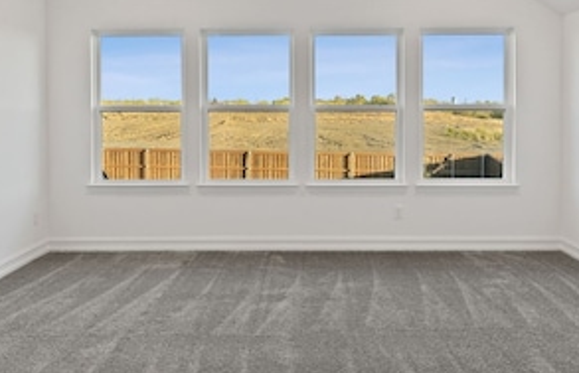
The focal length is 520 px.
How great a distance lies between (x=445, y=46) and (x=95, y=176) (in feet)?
11.5

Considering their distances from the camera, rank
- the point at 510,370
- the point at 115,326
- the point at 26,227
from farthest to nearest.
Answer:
1. the point at 26,227
2. the point at 115,326
3. the point at 510,370

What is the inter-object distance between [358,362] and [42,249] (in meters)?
3.28

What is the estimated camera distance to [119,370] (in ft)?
8.87

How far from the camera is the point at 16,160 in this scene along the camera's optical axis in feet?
14.2

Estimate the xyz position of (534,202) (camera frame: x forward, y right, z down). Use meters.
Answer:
(4.81, 2.27, 0.12)

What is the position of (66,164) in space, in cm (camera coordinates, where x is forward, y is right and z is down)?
(487, -205, -24)

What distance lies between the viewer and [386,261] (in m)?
4.55

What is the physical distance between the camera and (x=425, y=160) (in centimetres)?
486

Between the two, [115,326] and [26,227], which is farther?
[26,227]

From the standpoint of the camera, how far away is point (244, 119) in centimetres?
494

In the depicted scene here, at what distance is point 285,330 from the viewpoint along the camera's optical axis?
3.16m

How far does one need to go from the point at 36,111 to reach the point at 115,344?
2.56m

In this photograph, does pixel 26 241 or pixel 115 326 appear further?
pixel 26 241

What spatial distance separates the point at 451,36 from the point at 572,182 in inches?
66.6

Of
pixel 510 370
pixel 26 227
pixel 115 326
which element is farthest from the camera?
pixel 26 227

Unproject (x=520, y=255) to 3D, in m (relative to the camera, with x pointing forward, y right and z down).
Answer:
(4.68, 2.05, 0.58)

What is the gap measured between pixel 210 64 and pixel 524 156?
306cm

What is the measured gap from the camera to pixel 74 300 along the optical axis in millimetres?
3658

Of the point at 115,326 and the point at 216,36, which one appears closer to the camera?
the point at 115,326

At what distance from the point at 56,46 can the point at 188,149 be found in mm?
1531

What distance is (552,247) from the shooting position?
4.81 meters

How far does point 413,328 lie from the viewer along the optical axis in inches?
125
